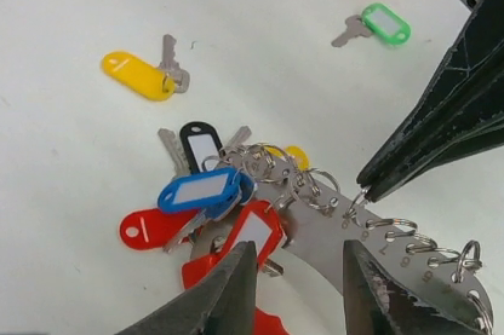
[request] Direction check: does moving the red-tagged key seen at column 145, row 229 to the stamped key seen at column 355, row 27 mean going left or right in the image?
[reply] right
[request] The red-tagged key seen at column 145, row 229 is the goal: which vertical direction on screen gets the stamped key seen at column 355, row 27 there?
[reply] down
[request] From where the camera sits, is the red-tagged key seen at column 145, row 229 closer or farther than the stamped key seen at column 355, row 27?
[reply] closer
